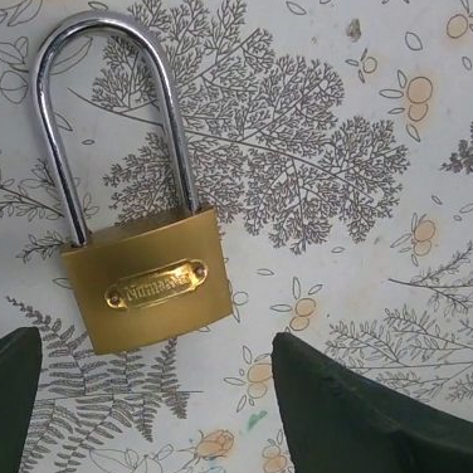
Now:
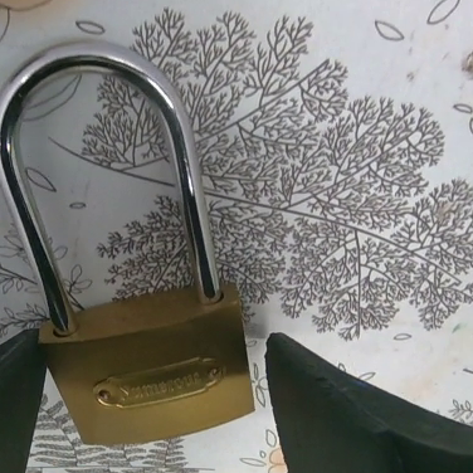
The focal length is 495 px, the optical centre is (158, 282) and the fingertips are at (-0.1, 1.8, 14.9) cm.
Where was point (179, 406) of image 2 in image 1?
[173, 305]
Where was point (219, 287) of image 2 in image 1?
[197, 203]
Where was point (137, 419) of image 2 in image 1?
[140, 319]
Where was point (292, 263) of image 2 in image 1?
[249, 187]
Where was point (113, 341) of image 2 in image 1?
[121, 247]
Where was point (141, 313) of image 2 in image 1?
[140, 227]
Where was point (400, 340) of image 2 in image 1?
[337, 253]
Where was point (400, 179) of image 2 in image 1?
[318, 116]
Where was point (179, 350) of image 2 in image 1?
[171, 253]
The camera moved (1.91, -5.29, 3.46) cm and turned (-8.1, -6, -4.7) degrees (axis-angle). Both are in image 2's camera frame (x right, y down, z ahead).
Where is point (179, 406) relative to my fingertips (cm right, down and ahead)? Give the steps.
Match in image 1: (173, 305)
Lens distortion: small
With the camera's turn undone = (173, 305) rotated by (8.1, 6, 4.7) degrees = (226, 238)
Parallax in y = 238 − 406 = -168 px
Pixels from centre = 238 − 282 = -44 px
Depth = (focal length × move down − pixels from centre × move ahead) ÷ parallax = (495 × (-5.29) − (-44) × 3.46) ÷ (-168) = (-2618.55 − (-152.24)) ÷ (-168) = -2466.31 ÷ (-168) = 14.7 cm
Right of the camera = (x − centre x) × depth ÷ focal length = (179 − 158) × 14.7 ÷ 495 = 0.6 cm
Down from the camera = (y − centre y) × depth ÷ focal length = (406 − 282) × 14.7 ÷ 495 = 3.7 cm
Offset = (right, down, depth) − fingertips = (0.6, 3.7, 14.7) − (-0.1, 1.8, 14.9) = (0.7, 1.9, -0.2) cm
Between the fingers? maybe
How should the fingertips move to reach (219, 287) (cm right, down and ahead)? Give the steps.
Match in image 1: (197, 203)
Lens distortion: small
With the camera's turn undone = (197, 203) rotated by (8.1, 6, 4.7) degrees = (262, 133)
Parallax in y = 133 − 287 = -154 px
Pixels from centre = 133 − 282 = -149 px
Depth = (focal length × move down − pixels from centre × move ahead) ÷ parallax = (495 × (-5.29) − (-149) × 3.46) ÷ (-154) = (-2618.55 − (-515.54)) ÷ (-154) = -2103.01 ÷ (-154) = 13.7 cm
Right of the camera = (x − centre x) × depth ÷ focal length = (219 − 158) × 13.7 ÷ 495 = 1.7 cm
Down from the camera = (y − centre y) × depth ÷ focal length = (287 − 282) × 13.7 ÷ 495 = 0.1 cm
Offset = (right, down, depth) − fingertips = (1.7, 0.1, 13.7) − (-0.1, 1.8, 14.9) = (1.8, -1.7, -1.2) cm
Between the fingers? no
